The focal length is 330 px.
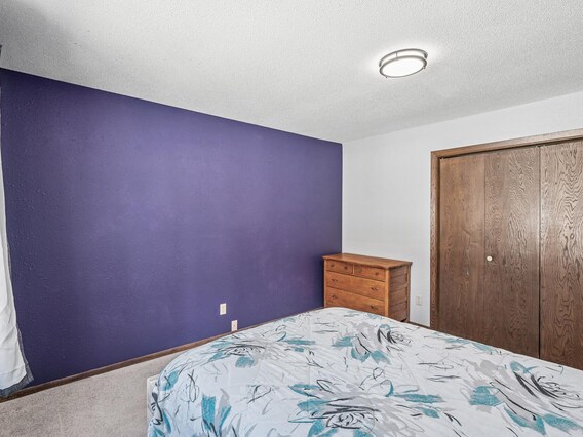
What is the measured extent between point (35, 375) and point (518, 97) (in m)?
4.25

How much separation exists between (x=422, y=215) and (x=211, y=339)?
2.51 meters

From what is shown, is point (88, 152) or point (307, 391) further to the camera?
point (88, 152)

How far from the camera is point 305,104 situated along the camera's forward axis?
2.87 meters

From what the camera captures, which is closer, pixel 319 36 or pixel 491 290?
pixel 319 36

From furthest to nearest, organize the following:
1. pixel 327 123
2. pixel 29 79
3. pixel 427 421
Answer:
pixel 327 123 > pixel 29 79 > pixel 427 421

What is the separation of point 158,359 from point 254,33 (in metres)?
2.61

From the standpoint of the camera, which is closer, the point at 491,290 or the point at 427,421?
the point at 427,421

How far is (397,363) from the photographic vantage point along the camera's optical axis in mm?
1528

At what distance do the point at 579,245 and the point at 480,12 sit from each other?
2.11m

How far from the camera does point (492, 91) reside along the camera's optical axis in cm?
257

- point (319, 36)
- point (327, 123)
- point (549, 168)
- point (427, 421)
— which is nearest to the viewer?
point (427, 421)

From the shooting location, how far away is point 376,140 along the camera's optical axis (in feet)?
13.1

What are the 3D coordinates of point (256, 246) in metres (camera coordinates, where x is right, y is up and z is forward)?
(-0.38, -0.30, 3.54)

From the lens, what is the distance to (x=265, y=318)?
11.9 ft

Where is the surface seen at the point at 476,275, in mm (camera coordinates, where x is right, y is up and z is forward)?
(1796, -552, 3211)

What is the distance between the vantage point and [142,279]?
2.77m

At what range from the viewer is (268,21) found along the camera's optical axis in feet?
5.42

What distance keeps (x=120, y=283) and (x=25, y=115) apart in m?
1.38

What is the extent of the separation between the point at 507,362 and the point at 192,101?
9.11 feet

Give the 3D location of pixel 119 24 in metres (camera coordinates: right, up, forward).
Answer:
(-0.88, 1.00, 1.68)

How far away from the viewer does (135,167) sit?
2.74 meters

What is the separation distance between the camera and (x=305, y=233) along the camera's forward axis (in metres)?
4.02
